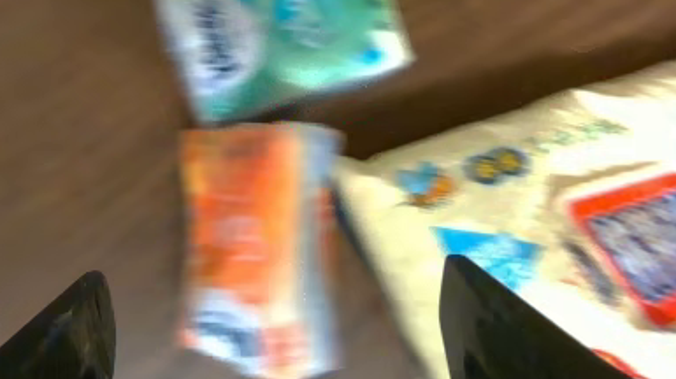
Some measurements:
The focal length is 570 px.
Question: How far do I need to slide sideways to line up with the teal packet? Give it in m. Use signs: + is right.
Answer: +0.004

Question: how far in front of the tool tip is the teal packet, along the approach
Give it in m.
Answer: 0.110

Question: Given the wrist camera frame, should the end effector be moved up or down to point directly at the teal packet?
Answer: up

